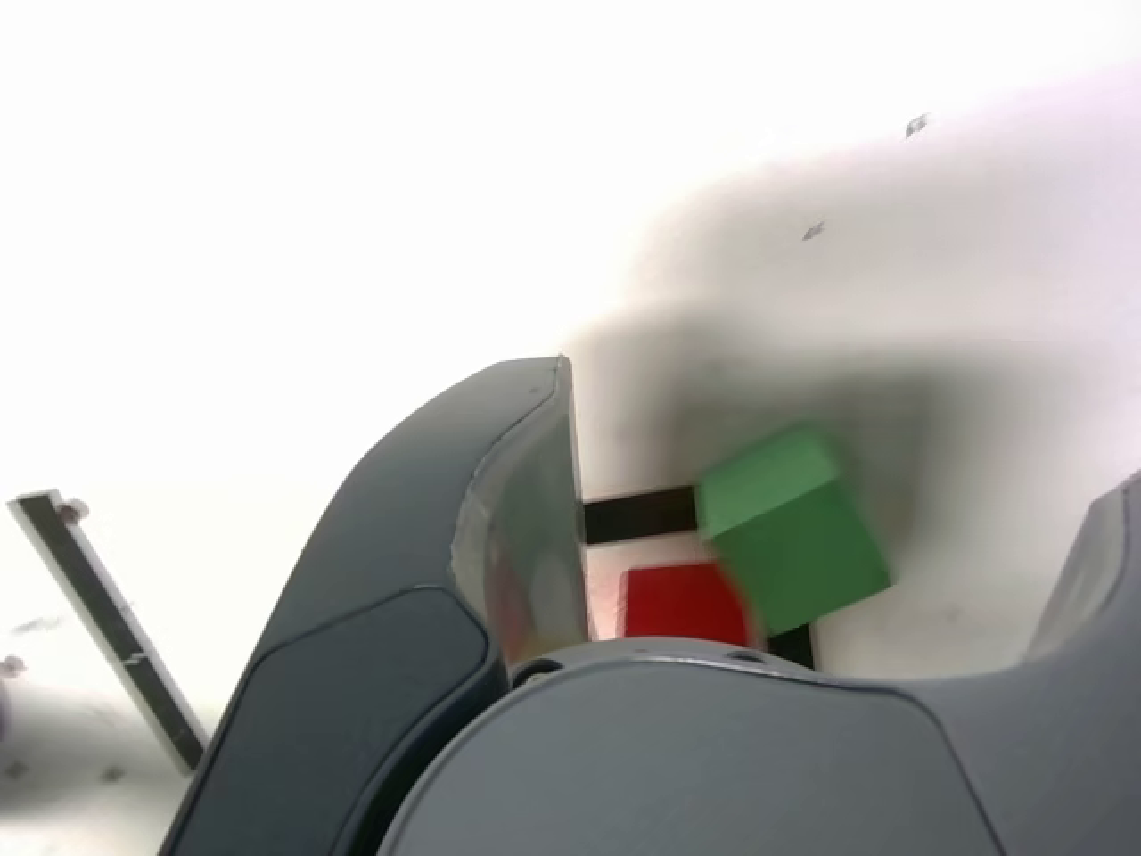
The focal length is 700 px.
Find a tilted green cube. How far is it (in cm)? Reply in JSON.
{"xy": [794, 530], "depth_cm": 18.9}
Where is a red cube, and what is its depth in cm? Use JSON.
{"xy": [678, 601], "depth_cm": 23.1}
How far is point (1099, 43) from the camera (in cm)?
16.9
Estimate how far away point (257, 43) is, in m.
0.190
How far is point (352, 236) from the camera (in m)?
0.209
